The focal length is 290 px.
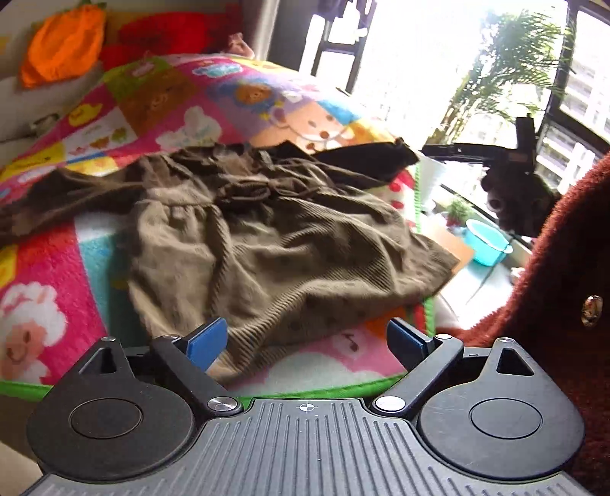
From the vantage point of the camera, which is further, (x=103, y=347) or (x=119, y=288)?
(x=119, y=288)

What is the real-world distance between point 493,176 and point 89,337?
1.507 ft

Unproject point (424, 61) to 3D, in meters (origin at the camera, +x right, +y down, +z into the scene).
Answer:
(1.063, -1.663, 1.910)

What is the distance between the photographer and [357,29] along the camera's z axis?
217.4 cm

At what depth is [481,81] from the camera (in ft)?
4.71

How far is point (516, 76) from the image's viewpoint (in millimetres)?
1295

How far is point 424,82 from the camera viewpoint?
2021 millimetres

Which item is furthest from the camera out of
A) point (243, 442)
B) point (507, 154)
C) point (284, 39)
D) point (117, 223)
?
point (284, 39)

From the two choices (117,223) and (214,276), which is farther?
(117,223)

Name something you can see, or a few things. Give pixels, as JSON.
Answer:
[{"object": "brown corduroy dress", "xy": [273, 244]}, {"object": "patchwork cartoon blanket", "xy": [159, 99]}, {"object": "teal basin", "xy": [486, 248]}]

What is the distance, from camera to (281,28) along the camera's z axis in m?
0.91

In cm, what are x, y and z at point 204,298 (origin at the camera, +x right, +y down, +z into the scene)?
(-6.4, 3.0, 17.6)

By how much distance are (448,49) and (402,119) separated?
0.80m

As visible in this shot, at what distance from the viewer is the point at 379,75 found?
2.33 metres

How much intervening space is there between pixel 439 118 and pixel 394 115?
0.77 m

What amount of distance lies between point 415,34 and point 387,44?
0.33m

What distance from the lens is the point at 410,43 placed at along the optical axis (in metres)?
1.91

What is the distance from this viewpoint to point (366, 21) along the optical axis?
2.05 metres
